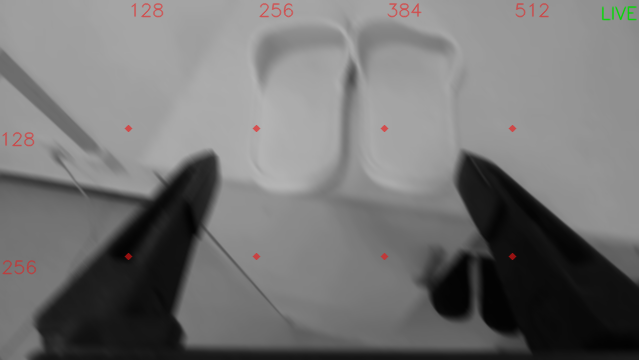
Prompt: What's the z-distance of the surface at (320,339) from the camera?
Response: About 800 mm.

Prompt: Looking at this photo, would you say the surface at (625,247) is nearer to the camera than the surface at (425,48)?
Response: Yes

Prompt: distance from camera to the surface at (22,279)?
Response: It's roughly 973 mm from the lens.

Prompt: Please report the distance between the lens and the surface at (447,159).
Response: The surface at (447,159) sits about 268 mm away.

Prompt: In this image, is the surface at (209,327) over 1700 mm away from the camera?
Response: No

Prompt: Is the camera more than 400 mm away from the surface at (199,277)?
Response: Yes

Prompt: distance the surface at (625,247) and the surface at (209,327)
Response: It comes to 869 mm.

